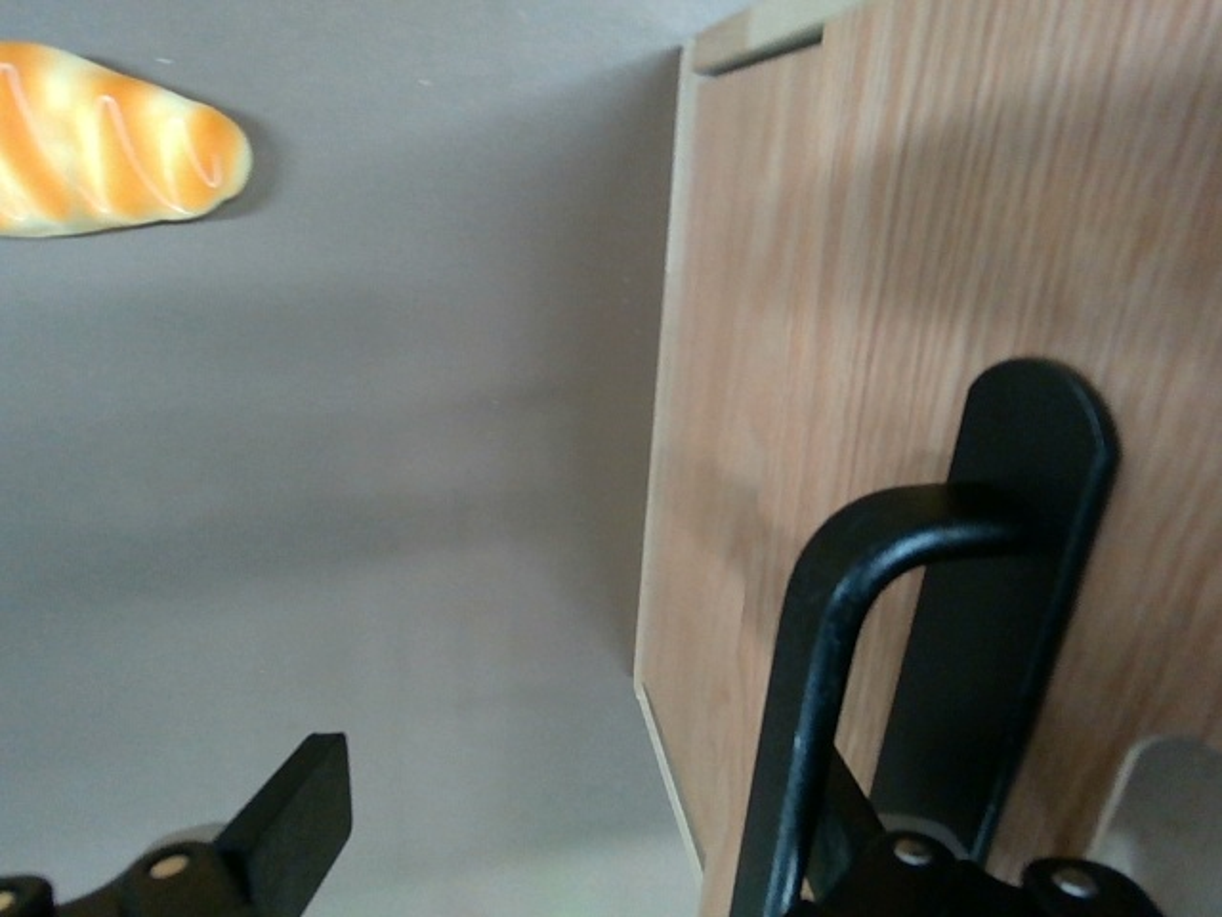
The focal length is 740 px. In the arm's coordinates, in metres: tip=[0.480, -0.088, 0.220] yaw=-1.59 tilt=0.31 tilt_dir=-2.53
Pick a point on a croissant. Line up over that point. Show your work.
Croissant: at (104, 151)
Spot straight below the gripper: (505, 400)
Error right in the picture ~ -0.136 m
Error up in the picture ~ 0.113 m
Picture right, in the arm's axes = (cos(yaw), sin(yaw)) = (cos(-1.59), sin(-1.59)) = (-0.019, -1.000)
Picture up, in the arm's axes = (-sin(yaw), cos(yaw)) = (1.000, -0.019)
Move = error right * picture right + error up * picture up = -0.136 * (-0.019, -1.000) + 0.113 * (1.000, -0.019) = (0.116, 0.134) m
New position = tip + move = (0.480, -0.088) + (0.116, 0.134) = (0.596, 0.046) m
Length of the move = sqrt(0.116**2 + 0.134**2) = 0.177 m
Lined up to begin with (within 0.02 m)? 0.177 >= 0.02, so no
